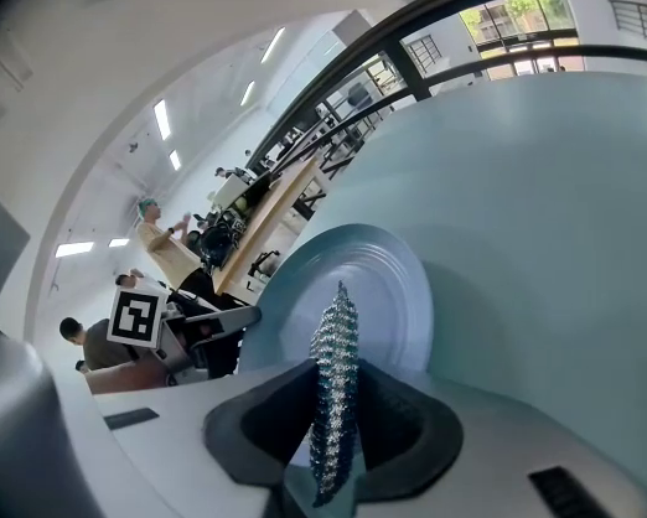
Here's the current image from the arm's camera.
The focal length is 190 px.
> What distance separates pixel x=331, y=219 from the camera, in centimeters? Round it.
approx. 34 centimeters
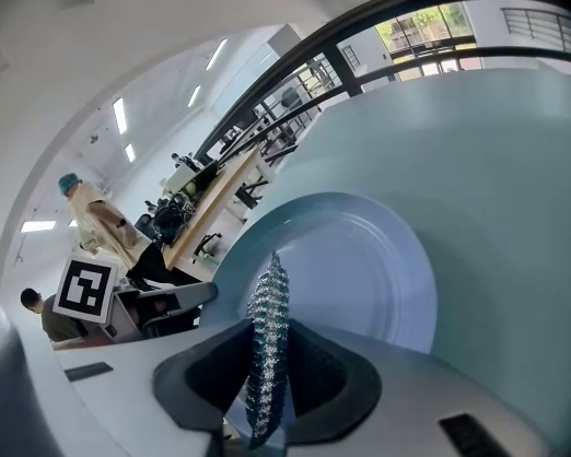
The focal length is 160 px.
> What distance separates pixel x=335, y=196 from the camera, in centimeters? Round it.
approx. 19 centimeters
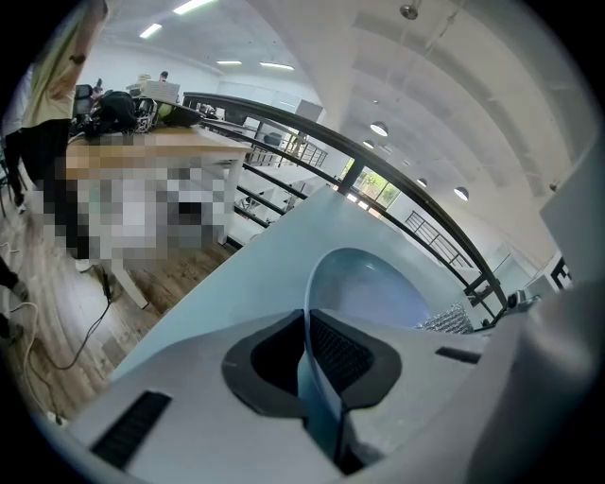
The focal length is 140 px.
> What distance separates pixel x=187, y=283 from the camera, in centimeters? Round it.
approx. 76 centimeters
